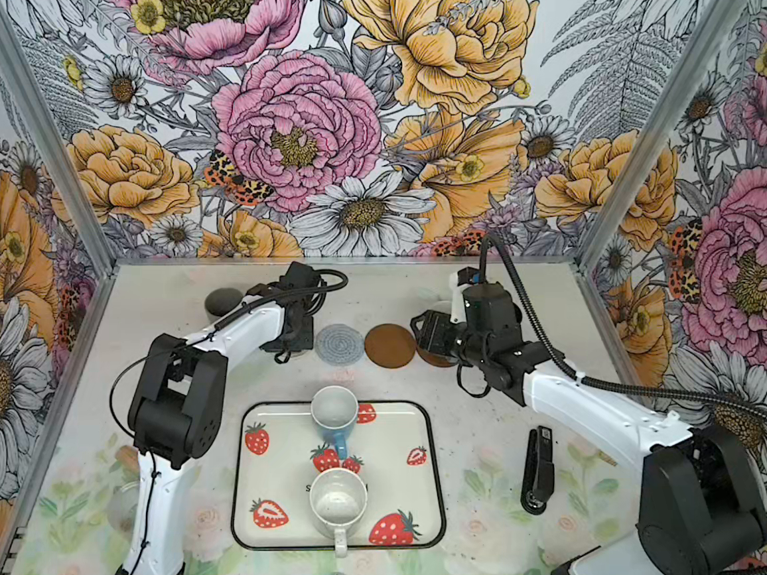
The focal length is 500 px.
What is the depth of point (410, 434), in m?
0.938
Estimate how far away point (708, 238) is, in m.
0.891
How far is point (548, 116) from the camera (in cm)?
100.7
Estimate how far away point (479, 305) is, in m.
0.699
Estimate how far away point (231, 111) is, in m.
0.991
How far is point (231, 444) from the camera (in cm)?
93.2
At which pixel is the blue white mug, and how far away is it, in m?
(335, 408), 0.928 m
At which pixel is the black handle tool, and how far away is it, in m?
(538, 483), 0.835 m
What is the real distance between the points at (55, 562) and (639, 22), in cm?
134.2
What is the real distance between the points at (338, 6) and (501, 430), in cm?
81.6
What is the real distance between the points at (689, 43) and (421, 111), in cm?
47.5
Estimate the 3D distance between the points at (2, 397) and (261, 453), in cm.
46.2
